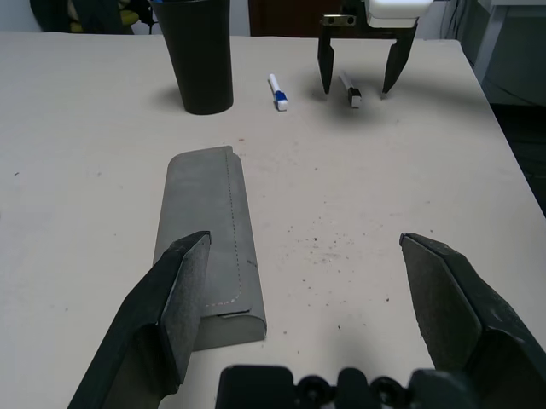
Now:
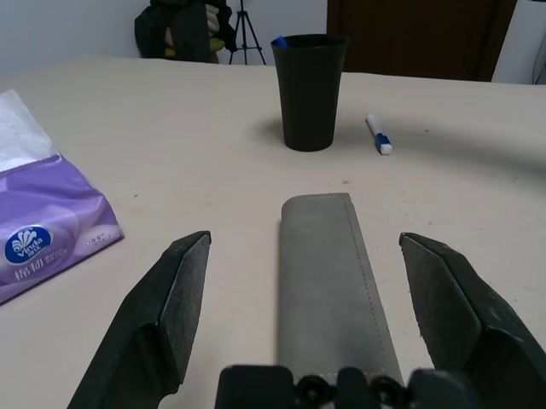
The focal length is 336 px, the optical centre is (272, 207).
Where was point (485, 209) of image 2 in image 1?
[368, 151]
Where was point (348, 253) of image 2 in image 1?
[223, 200]
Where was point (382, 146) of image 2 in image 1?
[279, 102]
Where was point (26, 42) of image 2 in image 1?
out of view
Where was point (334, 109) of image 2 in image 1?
[228, 68]
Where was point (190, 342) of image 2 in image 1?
on the gripper
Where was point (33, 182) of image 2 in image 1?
out of view
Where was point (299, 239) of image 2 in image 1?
[176, 193]
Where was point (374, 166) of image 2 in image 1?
[271, 122]
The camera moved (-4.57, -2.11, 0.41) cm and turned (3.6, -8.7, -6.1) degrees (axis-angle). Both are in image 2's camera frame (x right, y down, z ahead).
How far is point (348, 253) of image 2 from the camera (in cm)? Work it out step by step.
Match in image 1: (223, 200)
Lens distortion: small
Corrected for the turn = (223, 200) rotated by (-3.6, 8.7, 6.1) degrees = (274, 219)
Shift in x = 274 - 348 = -74 px
Pixels from centre = 274 - 272 = 2 px
Depth = (focal length * move right - pixels from centre * move ahead) / shift = (336 * (-4.57) - 2 * 0.41) / (-74) = (-1535.52 - 0.82) / (-74) = -1536.34 / (-74) = 20.8 cm
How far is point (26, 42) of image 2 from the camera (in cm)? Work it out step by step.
Match in image 1: out of view, so can't triangulate
Depth by eye ≈ 117.9 cm
